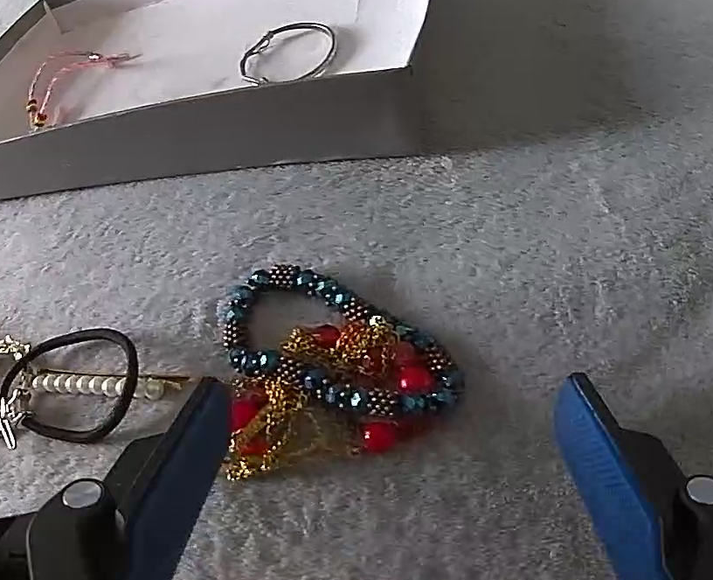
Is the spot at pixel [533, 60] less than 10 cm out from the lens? nope
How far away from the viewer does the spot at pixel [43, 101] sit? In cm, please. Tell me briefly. Looks like 28.0 cm.
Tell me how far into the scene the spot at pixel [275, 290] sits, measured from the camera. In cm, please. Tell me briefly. 16.4 cm from the camera.
